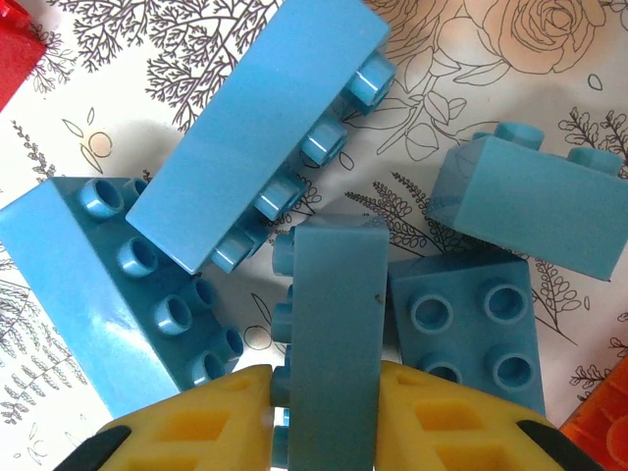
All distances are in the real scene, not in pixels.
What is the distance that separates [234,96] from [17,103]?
0.271ft

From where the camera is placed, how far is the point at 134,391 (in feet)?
0.28

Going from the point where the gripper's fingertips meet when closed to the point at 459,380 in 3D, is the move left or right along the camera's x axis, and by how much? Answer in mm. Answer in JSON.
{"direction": "right", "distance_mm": 32}

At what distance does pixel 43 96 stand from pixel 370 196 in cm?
10.0

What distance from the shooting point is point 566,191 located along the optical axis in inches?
2.75

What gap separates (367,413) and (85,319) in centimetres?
6.5

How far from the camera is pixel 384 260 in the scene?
0.246 ft

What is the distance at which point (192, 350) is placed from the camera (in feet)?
0.31

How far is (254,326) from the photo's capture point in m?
0.12

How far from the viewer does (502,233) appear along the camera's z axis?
72 millimetres

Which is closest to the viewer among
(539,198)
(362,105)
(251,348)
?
(539,198)

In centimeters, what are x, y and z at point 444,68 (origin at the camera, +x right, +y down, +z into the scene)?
(3.3, -4.3, 9.9)

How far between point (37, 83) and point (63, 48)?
0.01 metres

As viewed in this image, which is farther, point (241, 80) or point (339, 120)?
point (339, 120)

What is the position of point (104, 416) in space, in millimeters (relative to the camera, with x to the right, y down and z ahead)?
(-70, 60, 125)

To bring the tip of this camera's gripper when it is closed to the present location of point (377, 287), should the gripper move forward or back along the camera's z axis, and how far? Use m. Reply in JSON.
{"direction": "back", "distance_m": 0.017}

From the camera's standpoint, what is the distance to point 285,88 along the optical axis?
0.07 meters

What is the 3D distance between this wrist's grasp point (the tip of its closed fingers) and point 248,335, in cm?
3.1

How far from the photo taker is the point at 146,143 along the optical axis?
0.361 feet

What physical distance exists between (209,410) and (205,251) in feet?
0.10

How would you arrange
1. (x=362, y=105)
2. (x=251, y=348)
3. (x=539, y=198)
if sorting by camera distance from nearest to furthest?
(x=539, y=198) < (x=362, y=105) < (x=251, y=348)

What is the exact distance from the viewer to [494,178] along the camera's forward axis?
7.1cm

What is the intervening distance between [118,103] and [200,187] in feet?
0.18

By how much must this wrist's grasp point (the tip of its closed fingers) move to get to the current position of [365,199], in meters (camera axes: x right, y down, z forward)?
(0.012, -0.045, 0.013)

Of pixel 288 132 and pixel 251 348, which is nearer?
pixel 288 132

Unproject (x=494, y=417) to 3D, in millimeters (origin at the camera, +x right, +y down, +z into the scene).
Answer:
(30, 31, 65)

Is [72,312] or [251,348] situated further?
[251,348]
